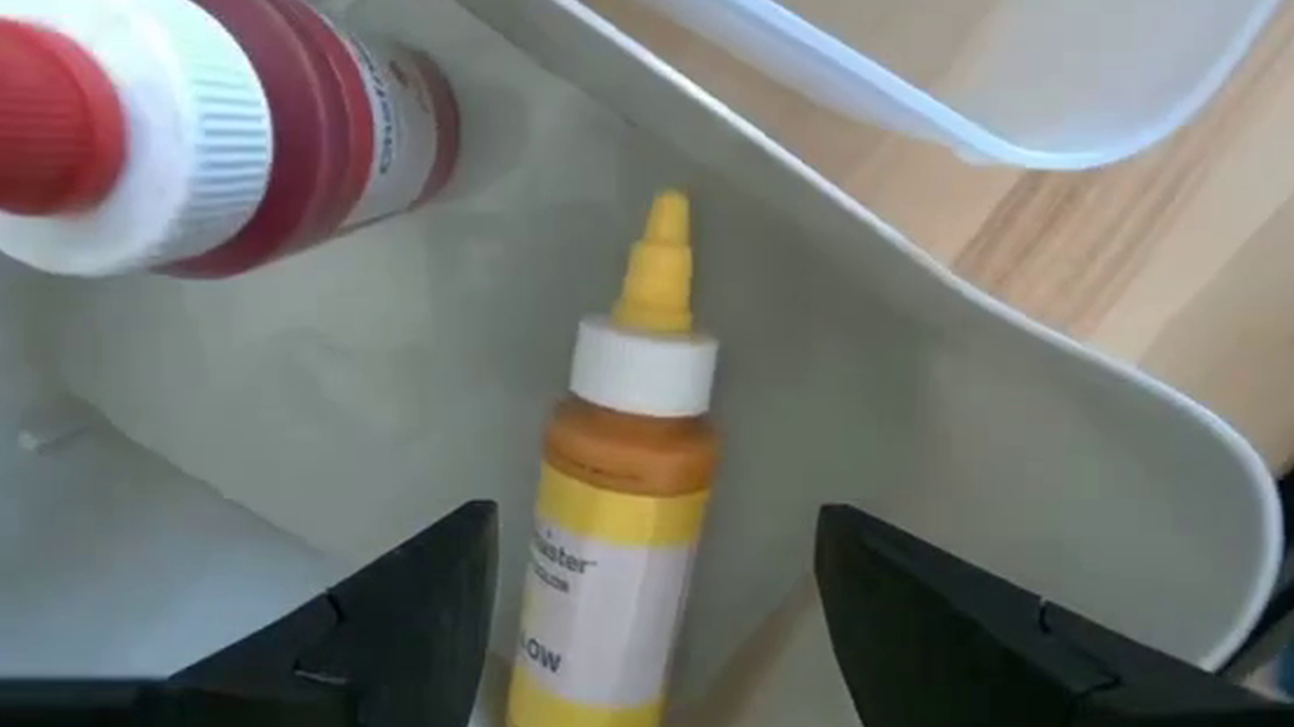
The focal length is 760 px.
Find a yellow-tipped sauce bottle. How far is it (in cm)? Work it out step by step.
Position in the image: (628, 446)
Opposite edges: (541, 470), (705, 505)
Span in the image = sqrt((705 - 541)^2 + (505 - 470)^2) = 168 px
Physical span ≈ 3.3 cm
Distance from the camera = focal length * physical span / span in the image = 760 * 3.3 / 168 = 14.9 cm
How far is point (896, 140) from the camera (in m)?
0.15
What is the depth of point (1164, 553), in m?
0.10
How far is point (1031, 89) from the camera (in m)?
0.13
